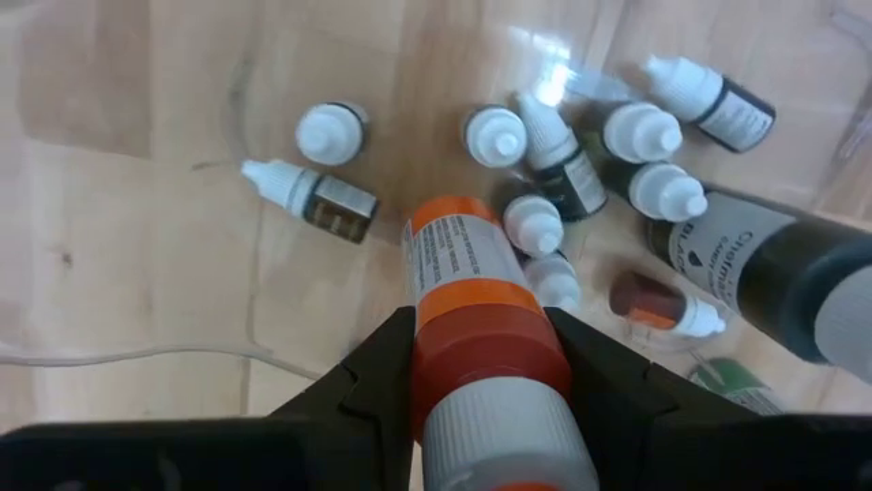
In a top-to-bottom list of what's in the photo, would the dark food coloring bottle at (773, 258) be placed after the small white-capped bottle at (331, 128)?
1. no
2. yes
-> 2
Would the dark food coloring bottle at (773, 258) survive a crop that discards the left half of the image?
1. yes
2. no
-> 1
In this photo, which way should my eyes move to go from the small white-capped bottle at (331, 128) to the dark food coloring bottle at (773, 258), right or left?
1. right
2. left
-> 1
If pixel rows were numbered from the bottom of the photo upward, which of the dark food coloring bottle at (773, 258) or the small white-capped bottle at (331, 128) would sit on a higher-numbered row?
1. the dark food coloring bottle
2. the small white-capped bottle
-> 2
